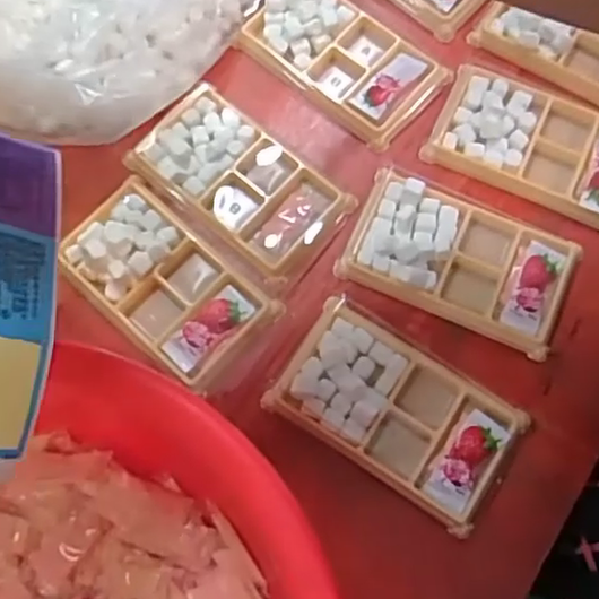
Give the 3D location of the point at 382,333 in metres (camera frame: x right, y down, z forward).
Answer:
(0.050, 0.021, 0.430)

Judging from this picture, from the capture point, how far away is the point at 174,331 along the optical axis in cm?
43.4

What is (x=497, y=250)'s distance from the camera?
0.452 meters

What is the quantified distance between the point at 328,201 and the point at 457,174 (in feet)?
0.287

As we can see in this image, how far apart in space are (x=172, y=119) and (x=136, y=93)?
2.8 centimetres

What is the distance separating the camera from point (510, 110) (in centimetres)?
46.4

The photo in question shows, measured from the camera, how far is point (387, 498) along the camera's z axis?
1.336ft

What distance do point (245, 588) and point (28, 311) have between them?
0.201 metres

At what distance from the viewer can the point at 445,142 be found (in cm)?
46.6

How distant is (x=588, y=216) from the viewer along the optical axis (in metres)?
0.446

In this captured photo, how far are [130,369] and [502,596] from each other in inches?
9.51

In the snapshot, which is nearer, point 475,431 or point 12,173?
point 12,173

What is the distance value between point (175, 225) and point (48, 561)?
203 millimetres

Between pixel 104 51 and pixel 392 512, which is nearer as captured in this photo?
pixel 392 512

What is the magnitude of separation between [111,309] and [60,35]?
0.180m

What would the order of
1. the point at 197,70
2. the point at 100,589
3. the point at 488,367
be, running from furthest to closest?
the point at 197,70 → the point at 488,367 → the point at 100,589

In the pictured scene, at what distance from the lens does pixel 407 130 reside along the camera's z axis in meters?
0.474

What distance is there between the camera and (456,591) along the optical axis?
0.394 m

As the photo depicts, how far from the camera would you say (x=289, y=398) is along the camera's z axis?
42.3cm

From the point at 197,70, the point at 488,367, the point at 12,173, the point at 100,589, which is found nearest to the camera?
the point at 12,173

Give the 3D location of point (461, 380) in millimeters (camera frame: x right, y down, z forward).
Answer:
(95, 47, 417)

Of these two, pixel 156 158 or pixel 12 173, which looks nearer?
pixel 12 173

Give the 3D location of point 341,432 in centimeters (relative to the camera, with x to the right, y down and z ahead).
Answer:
(2.5, 7.7, 41.4)
